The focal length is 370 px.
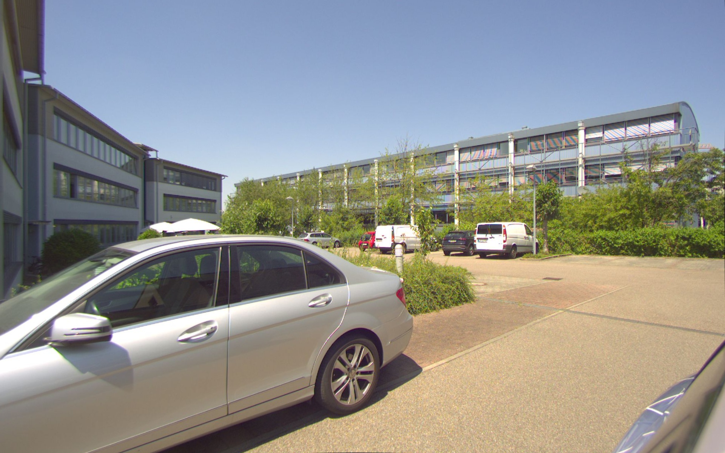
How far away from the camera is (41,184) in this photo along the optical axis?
67.8ft

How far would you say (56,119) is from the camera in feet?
74.2

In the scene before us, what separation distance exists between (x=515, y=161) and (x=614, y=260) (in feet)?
66.2

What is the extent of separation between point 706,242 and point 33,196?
111ft

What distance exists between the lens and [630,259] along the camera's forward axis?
1689cm

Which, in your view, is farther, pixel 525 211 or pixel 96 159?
pixel 96 159

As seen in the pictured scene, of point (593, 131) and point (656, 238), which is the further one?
point (593, 131)

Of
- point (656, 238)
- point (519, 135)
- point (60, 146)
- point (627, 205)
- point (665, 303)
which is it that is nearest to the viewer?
point (665, 303)

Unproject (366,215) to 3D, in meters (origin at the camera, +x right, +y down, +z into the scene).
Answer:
(1.06, -0.87, 48.27)

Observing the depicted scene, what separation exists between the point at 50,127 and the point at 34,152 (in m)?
1.98

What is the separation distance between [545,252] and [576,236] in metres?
3.36

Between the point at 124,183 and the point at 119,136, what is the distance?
4.62 metres

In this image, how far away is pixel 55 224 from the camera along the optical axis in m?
22.5

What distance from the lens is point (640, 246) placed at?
19.4 meters

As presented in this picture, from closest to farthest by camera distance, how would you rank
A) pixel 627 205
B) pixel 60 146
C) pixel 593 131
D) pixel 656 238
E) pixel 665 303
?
pixel 665 303, pixel 656 238, pixel 627 205, pixel 60 146, pixel 593 131

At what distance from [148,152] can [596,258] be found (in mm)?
44685

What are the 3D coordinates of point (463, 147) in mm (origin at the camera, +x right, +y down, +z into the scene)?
(11250, -7596, 39762)

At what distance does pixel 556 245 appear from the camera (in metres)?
22.4

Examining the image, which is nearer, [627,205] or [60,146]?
[627,205]

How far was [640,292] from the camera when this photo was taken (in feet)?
28.7

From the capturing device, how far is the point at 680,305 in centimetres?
733

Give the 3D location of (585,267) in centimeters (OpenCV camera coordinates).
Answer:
(884, 168, 1453)

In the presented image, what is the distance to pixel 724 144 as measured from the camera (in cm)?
1902
